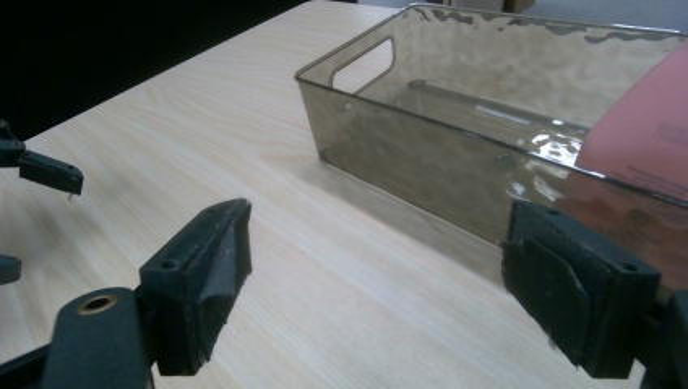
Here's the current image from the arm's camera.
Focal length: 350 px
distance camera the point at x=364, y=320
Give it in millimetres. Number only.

198

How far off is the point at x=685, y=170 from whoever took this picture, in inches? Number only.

5.4

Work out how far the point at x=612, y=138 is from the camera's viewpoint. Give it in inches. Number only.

6.2

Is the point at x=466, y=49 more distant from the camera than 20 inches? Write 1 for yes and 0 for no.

0

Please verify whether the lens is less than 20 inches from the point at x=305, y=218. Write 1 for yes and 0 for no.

1

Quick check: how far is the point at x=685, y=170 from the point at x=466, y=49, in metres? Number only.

0.216

